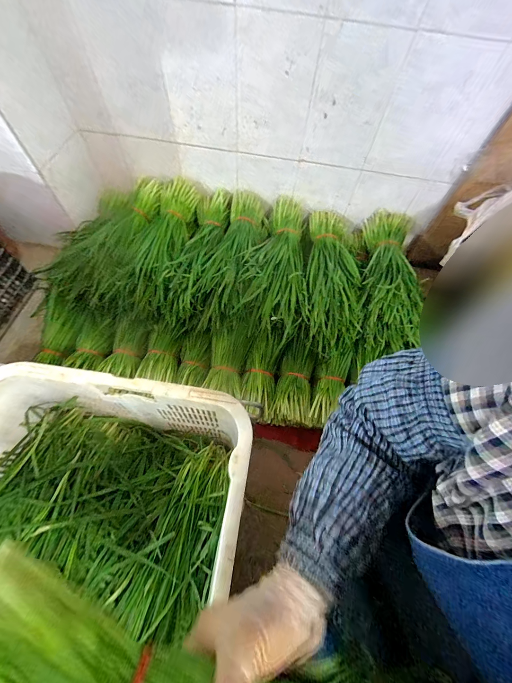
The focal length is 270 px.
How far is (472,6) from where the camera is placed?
0.56m

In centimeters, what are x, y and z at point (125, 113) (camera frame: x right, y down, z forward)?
(-40.6, -70.7, 83.7)

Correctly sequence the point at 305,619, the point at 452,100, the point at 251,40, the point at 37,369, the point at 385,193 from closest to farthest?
the point at 305,619 < the point at 37,369 < the point at 251,40 < the point at 452,100 < the point at 385,193

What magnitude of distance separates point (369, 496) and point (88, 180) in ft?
3.85

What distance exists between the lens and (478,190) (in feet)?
2.67

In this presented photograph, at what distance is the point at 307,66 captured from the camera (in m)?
0.66

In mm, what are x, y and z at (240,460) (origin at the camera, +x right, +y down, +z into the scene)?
(-25, 186, 421)

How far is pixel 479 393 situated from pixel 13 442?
0.70m

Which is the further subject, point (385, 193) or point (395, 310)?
point (385, 193)

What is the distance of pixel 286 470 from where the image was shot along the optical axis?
2.539 ft

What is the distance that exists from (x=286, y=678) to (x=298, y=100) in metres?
1.04

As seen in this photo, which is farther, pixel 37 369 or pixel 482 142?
pixel 482 142

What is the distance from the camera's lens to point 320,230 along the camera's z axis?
1034mm

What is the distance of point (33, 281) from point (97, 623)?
109.3 centimetres

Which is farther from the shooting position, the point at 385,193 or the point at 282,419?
the point at 385,193

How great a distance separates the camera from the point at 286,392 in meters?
0.73

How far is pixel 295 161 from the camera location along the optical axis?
878mm

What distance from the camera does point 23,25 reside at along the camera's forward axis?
0.67 meters

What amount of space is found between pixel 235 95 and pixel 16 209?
0.81 metres

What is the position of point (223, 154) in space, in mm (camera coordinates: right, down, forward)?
(-108, -623, 898)

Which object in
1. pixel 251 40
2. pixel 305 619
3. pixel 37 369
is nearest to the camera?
pixel 305 619

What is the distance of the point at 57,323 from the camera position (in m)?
0.79

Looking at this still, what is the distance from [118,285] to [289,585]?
0.80 m
